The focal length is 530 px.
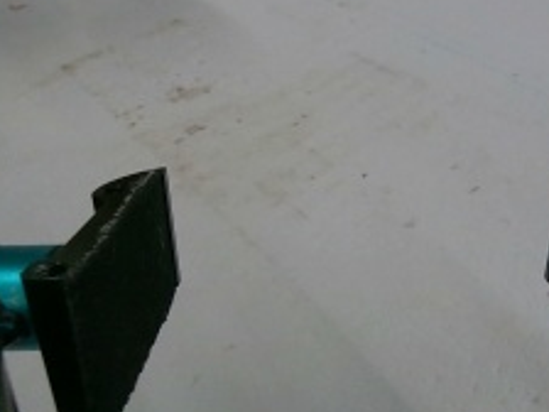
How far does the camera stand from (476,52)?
27.6cm

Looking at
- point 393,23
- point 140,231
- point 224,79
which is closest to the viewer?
point 140,231

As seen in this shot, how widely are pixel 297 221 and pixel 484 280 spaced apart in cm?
7.2

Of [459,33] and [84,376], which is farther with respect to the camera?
[459,33]

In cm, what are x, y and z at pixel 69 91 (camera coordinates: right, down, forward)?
(-10.3, -5.8, 28.4)

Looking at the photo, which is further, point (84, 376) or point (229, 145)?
point (229, 145)

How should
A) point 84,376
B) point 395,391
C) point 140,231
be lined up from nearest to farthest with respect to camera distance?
point 84,376 < point 140,231 < point 395,391

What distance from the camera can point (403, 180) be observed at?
0.215 metres

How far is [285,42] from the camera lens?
0.299m

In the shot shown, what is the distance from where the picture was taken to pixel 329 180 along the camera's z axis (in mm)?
219

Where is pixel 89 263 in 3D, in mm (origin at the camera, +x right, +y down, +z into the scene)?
(-26, 8, 78)

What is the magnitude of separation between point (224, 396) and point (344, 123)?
0.444 ft

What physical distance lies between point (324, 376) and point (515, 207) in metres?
0.101

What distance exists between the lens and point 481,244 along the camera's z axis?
7.42 inches

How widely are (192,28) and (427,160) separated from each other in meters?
0.170

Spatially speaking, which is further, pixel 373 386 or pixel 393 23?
pixel 393 23

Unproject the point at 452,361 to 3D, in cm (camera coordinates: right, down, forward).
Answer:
(5.5, 4.8, 15.8)

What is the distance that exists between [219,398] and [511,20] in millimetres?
260

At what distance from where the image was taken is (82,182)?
0.766ft

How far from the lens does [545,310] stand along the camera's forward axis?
0.546 ft

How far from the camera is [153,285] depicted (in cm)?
10.1

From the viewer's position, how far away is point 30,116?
272 millimetres

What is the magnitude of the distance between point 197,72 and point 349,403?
194mm
